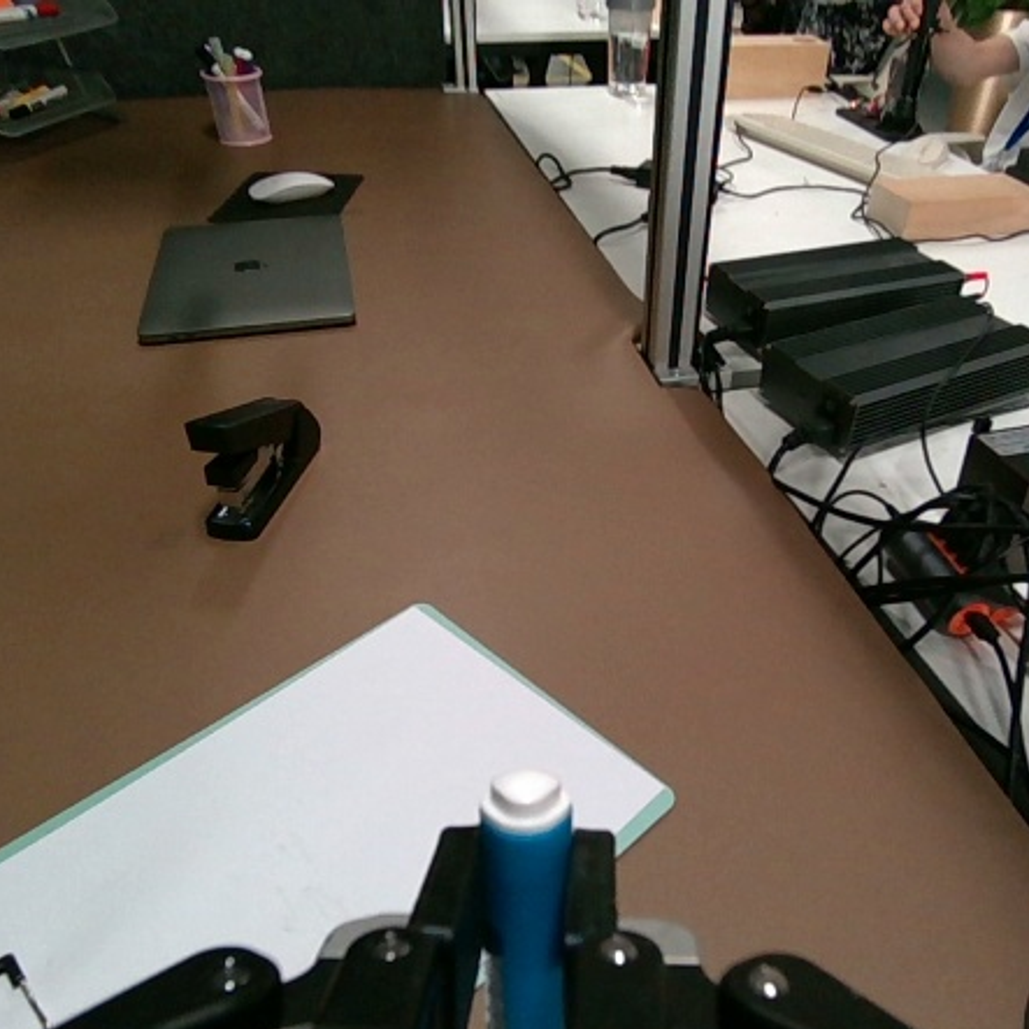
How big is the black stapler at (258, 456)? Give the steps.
Physical span ≈ 8.4 cm
Edges: (247, 402), (271, 515)
Apparent span = √((271 − 247)² + (515 − 402)²) = 116 px
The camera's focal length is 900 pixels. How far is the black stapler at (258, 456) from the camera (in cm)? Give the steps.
Depth = focal length × physical span ÷ apparent span = 900 × 8.4 ÷ 116 = 65.2 cm
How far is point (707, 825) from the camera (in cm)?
46.9
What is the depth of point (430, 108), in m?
1.64
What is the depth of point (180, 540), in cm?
64.5
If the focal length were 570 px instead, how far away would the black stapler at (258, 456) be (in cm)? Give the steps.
Depth = focal length × physical span ÷ apparent span = 570 × 8.4 ÷ 116 = 41.3 cm
